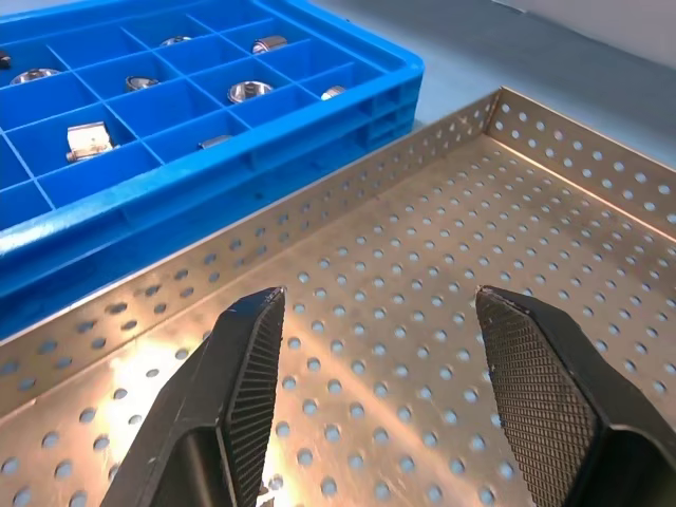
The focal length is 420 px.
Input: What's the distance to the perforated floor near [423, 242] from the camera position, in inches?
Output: 10.8 in
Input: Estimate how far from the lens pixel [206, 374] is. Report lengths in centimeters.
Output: 6.7 cm
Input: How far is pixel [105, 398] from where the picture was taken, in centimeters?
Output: 19.6 cm
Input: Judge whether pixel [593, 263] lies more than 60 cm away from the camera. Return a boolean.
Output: False
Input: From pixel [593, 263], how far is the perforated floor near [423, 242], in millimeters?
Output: 112 mm
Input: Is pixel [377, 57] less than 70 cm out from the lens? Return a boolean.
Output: True
